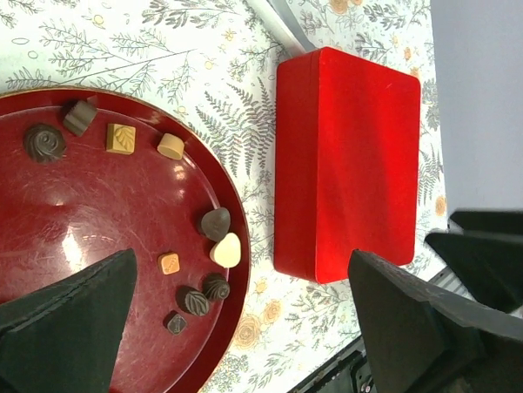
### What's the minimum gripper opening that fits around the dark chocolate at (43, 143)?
2.8 cm

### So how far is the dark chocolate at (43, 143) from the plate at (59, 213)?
5.7 cm

